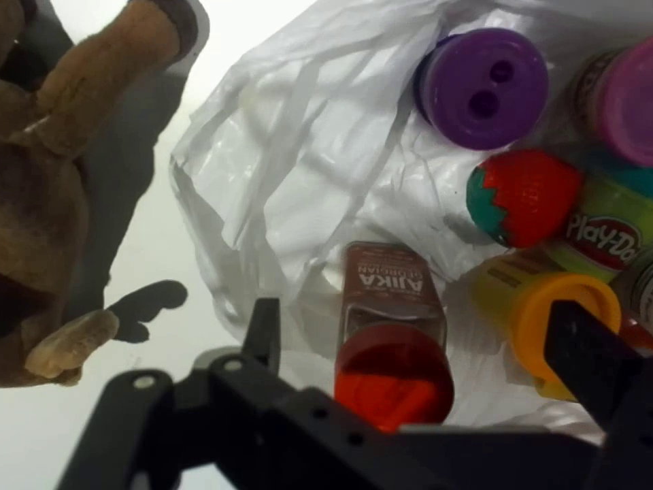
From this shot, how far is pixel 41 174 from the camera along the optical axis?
19.4 cm

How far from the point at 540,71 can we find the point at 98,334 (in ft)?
0.71

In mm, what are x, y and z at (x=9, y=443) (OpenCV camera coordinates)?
(-221, 138, 344)

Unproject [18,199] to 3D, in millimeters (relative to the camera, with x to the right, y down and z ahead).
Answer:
(-116, -17, 186)

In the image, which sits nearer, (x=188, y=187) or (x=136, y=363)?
(x=188, y=187)

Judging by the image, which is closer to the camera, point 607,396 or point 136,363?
point 607,396

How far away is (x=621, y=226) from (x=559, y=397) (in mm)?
101

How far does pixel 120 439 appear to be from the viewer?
0.294ft

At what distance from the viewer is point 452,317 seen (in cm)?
28.1

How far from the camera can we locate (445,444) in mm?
92

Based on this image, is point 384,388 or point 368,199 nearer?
point 384,388

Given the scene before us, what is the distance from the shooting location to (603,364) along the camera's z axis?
129 mm

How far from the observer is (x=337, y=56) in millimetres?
207

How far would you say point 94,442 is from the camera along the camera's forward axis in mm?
89

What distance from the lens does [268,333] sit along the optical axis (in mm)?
132

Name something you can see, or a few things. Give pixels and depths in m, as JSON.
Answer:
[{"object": "red-and-green ball", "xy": [539, 194], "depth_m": 0.220}, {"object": "purple-lidded can", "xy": [520, 105], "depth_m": 0.191}, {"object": "teal-lidded green can", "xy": [632, 211], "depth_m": 0.216}]

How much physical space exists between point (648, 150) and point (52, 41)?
0.899ft

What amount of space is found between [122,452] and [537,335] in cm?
18.8
